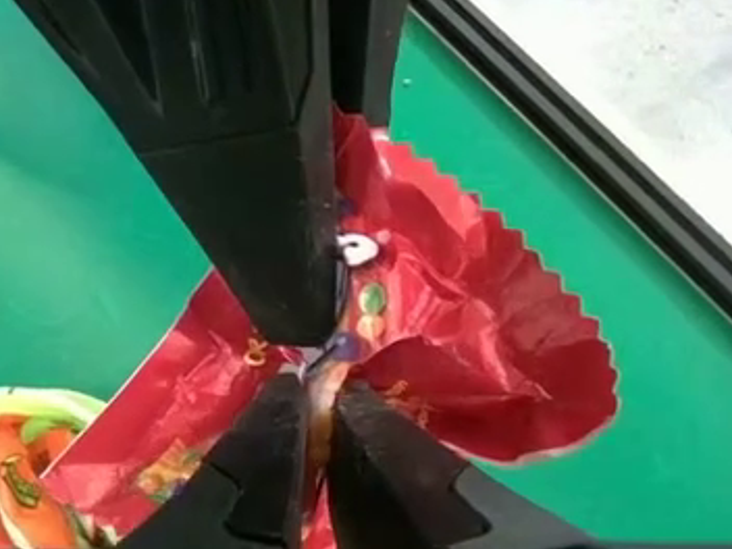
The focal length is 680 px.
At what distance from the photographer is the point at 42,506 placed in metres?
0.301

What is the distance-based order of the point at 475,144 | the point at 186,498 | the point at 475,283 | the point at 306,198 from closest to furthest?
the point at 186,498 < the point at 306,198 < the point at 475,283 < the point at 475,144

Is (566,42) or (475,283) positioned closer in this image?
(475,283)

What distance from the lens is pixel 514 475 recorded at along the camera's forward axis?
0.373 meters

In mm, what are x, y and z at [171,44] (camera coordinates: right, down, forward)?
(-25, -30, 85)

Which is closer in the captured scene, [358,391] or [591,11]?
[358,391]

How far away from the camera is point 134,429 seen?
111 millimetres

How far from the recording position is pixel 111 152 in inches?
17.01

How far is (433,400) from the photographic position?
113mm

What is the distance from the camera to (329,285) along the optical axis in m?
0.103

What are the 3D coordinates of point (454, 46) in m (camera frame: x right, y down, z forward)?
(0.054, -0.144, 0.448)

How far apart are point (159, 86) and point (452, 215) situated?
4.9 cm

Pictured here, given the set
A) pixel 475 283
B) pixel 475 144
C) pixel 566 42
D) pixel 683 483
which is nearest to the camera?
pixel 475 283

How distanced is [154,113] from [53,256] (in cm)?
36.4

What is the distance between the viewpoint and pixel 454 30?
0.440 meters

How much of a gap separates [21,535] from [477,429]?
270 millimetres

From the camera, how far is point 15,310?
0.401m

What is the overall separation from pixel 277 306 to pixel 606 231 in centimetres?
34.5

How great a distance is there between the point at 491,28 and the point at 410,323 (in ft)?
1.222

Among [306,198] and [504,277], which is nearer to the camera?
[306,198]

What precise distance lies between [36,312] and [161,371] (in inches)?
13.30

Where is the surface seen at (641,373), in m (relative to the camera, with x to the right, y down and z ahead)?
(0.146, 0.054, 0.388)

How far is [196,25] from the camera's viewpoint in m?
0.083
